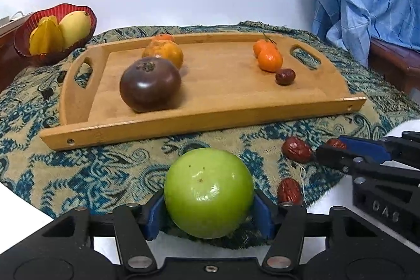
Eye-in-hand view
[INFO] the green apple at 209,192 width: 5.1 centimeters.
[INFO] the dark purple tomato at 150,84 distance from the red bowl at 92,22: 39.7 centimeters.
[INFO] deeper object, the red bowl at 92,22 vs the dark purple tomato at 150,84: The red bowl.
